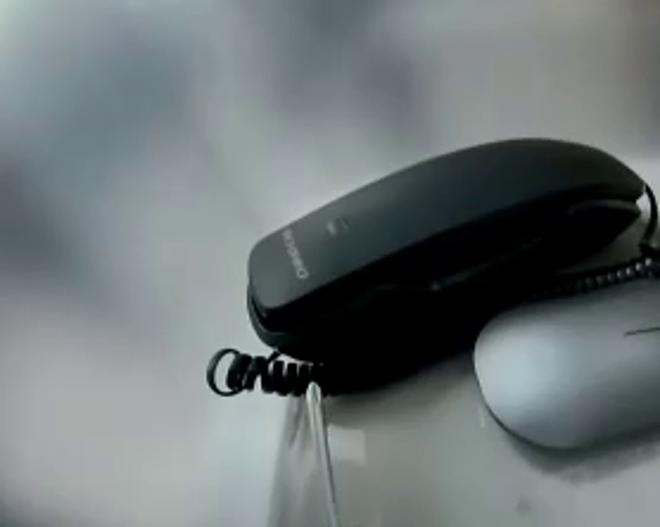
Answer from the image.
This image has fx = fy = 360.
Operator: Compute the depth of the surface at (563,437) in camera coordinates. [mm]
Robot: About 98 millimeters.
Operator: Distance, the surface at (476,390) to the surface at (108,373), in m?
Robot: ~0.207 meters
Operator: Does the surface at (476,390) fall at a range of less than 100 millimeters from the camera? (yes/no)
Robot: no
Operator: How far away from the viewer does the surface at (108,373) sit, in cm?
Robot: I'd say 19.5 centimeters.
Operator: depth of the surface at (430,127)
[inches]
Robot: About 7.5 inches from the camera.
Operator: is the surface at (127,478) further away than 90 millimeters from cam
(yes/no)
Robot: yes
